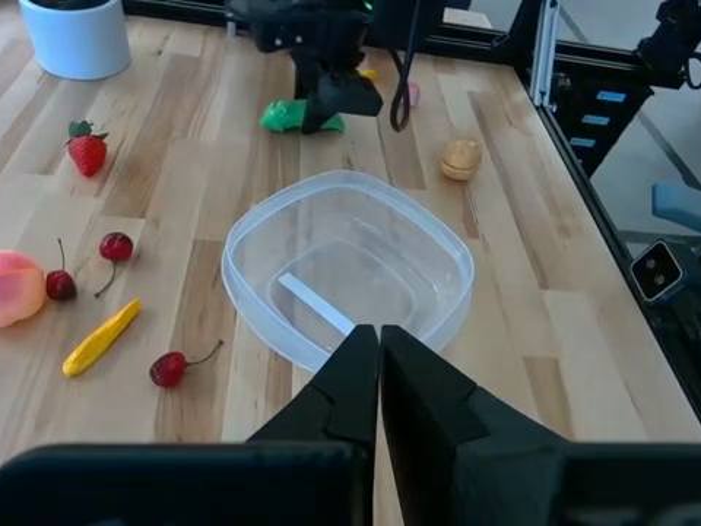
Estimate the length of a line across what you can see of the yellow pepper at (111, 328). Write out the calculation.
Real span ≈ 6.8 cm
Edge pixels: (66, 374), (139, 301)
Span in pixels = sqrt((139 - 66)^2 + (374 - 301)^2) = 103 px
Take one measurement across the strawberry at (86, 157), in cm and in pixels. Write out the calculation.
Real span ≈ 5.0 cm
Edge pixels: (85, 176), (88, 123)
Span in pixels = sqrt((88 - 85)^2 + (176 - 123)^2) = 53 px
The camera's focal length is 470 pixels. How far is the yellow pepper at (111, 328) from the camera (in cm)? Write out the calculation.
Distance = focal length * real span / span in pixels = 470 * 6.8 / 103 = 31.0 cm
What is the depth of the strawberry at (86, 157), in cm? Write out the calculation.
Distance = focal length * real span / span in pixels = 470 * 5.0 / 53 = 44.3 cm
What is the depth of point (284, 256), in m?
0.409
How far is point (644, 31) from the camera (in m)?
0.740
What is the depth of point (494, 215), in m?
0.485
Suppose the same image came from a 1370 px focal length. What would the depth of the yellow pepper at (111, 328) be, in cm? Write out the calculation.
Distance = focal length * real span / span in pixels = 1370 * 6.8 / 103 = 90.4 cm
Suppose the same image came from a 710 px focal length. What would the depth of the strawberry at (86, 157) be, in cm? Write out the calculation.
Distance = focal length * real span / span in pixels = 710 * 5.0 / 53 = 67.0 cm
